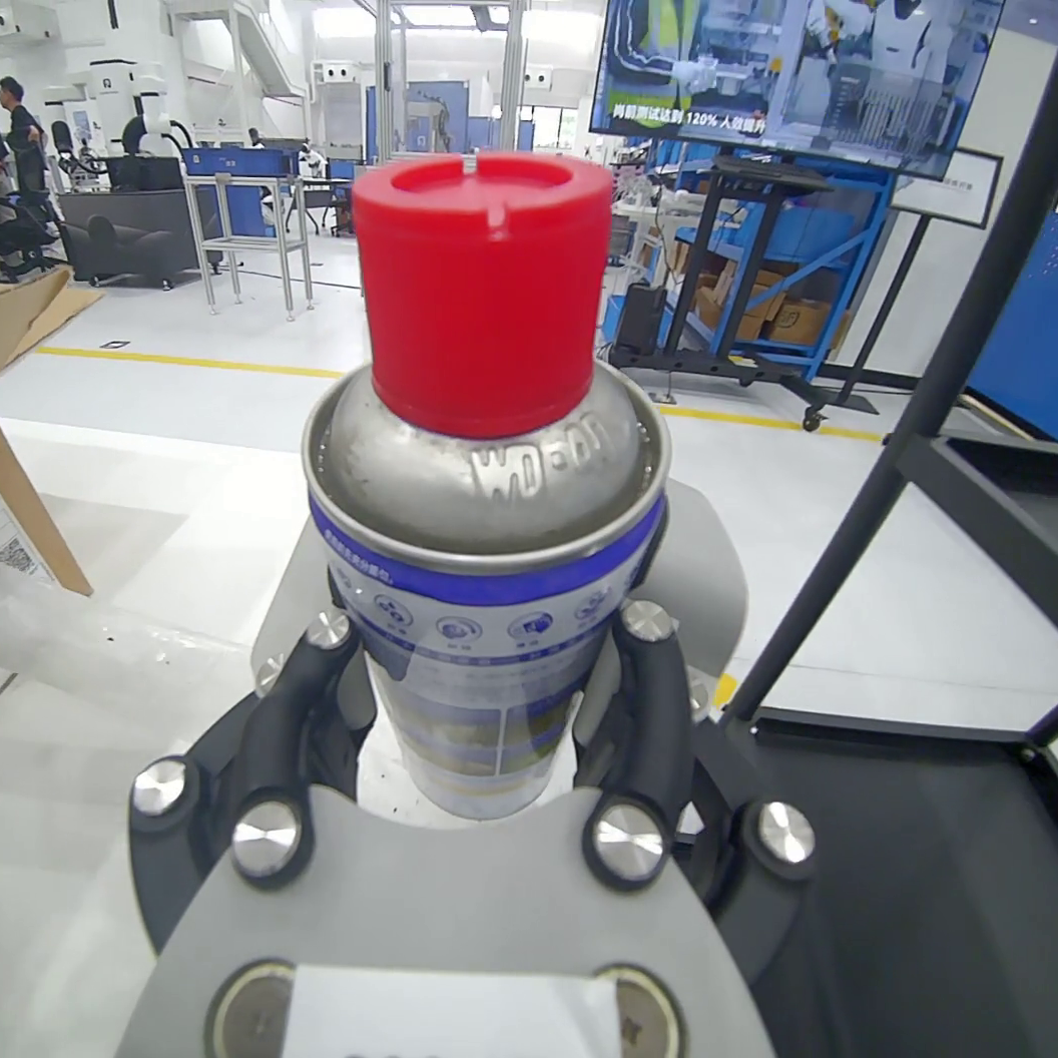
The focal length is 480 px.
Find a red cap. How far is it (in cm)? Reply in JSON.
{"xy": [486, 266], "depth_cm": 5.4}
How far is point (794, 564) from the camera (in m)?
1.353
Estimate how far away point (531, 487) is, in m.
0.068
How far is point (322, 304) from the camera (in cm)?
341.5
